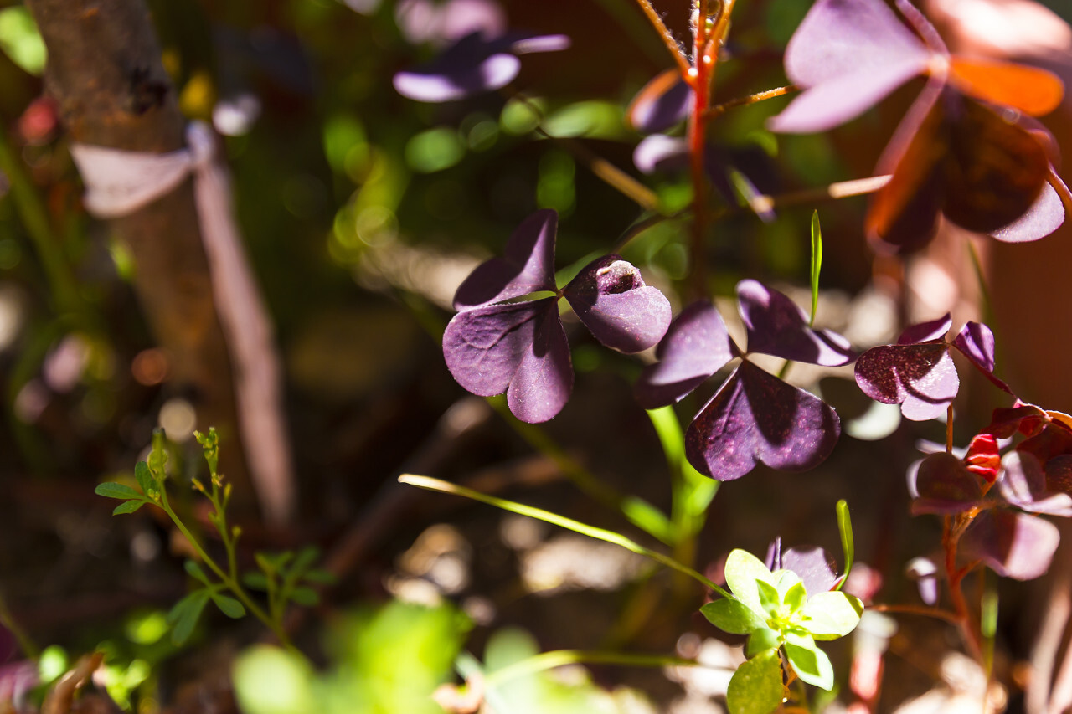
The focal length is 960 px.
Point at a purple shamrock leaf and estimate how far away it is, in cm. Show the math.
Location: (537, 324)
Opposite edges: (445, 358), (642, 281)
Span in pixels = √((642 - 445)² + (358 - 281)²) = 212 px
True span ≈ 2.8 cm
Distance from the camera = focal length · true span / span in pixels = 960 · 2.8 / 212 = 12.7 cm
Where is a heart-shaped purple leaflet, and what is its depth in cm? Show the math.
Location: (760, 427)
Opposite edges: (685, 435), (838, 419)
Span in pixels = √((838 - 685)² + (435 - 419)²) = 154 px
True span ≈ 2.0 cm
Distance from the camera = focal length · true span / span in pixels = 960 · 2.0 / 154 = 12.5 cm
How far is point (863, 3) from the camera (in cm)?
11.4
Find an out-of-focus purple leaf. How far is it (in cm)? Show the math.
Location: (471, 65)
Opposite edges: (397, 89), (566, 38)
Span in pixels = √((566 - 397)² + (89 - 38)²) = 177 px
True span ≈ 2.8 cm
Distance from the camera = focal length · true span / span in pixels = 960 · 2.8 / 177 = 15.2 cm
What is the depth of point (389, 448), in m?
0.236
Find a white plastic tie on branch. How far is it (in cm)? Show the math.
Location: (229, 289)
Opposite edges: (152, 153), (290, 514)
Span in pixels = √((290 - 152)² + (514 - 153)²) = 386 px
True span ≈ 7.1 cm
Distance from the camera = focal length · true span / span in pixels = 960 · 7.1 / 386 = 17.7 cm
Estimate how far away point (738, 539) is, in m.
0.198
